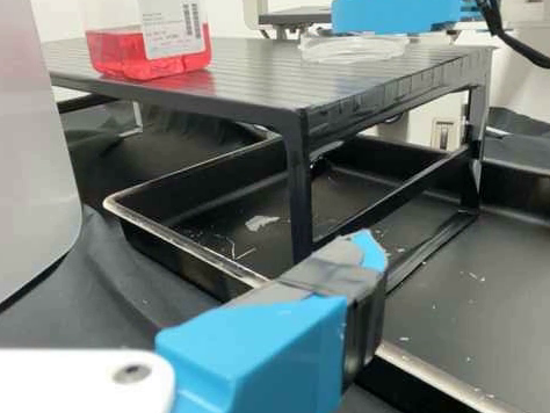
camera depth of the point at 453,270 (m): 0.396
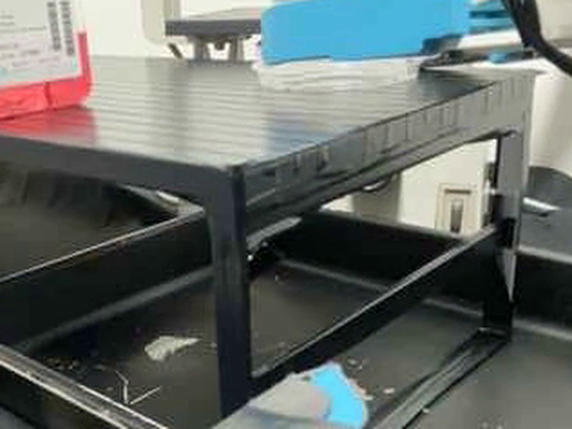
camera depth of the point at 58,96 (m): 0.391
